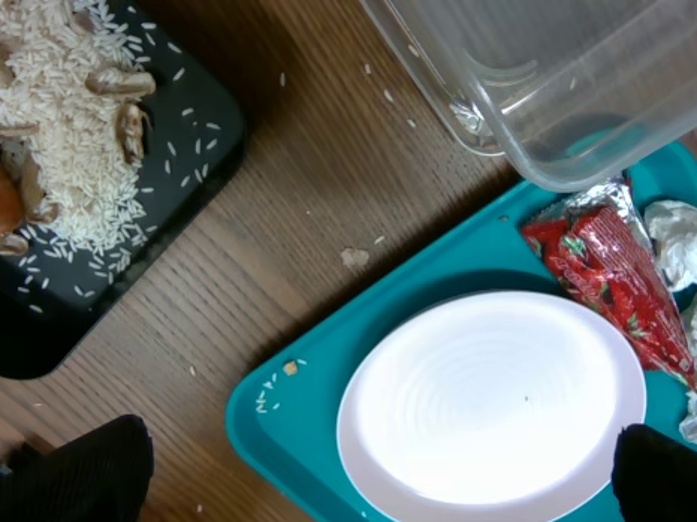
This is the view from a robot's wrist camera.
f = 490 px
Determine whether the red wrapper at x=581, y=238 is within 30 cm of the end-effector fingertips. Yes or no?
Yes
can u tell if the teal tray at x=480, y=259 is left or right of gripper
right
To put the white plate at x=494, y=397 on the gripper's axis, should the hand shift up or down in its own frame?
down
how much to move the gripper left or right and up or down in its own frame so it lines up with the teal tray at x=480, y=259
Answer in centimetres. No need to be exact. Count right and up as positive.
(5, -4)
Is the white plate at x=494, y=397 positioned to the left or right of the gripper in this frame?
right
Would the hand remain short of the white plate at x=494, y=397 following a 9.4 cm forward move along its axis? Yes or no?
Yes
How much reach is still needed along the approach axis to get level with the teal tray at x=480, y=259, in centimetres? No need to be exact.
17
